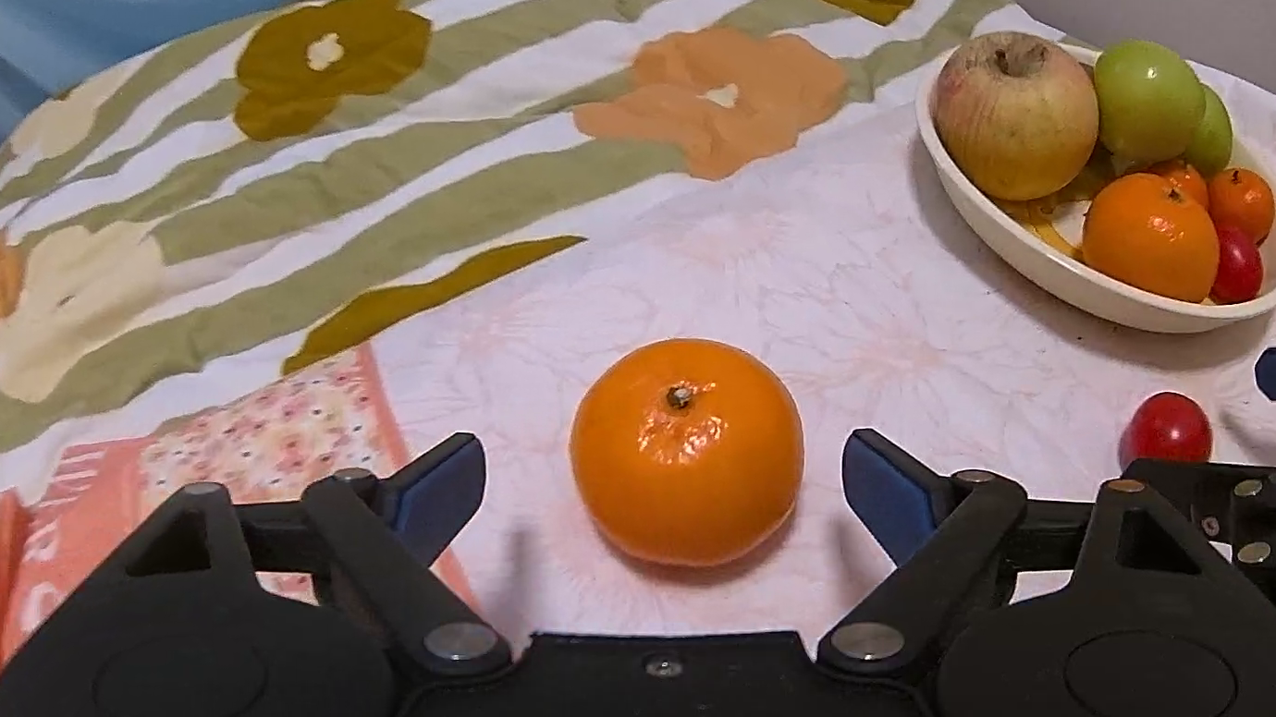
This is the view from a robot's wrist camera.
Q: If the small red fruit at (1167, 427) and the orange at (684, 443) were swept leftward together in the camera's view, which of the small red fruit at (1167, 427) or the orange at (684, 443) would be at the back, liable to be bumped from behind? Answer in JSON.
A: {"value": "the small red fruit"}
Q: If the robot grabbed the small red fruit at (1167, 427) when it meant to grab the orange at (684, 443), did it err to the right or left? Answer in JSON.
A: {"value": "right"}
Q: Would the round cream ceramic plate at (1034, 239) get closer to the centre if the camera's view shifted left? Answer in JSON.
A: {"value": "no"}
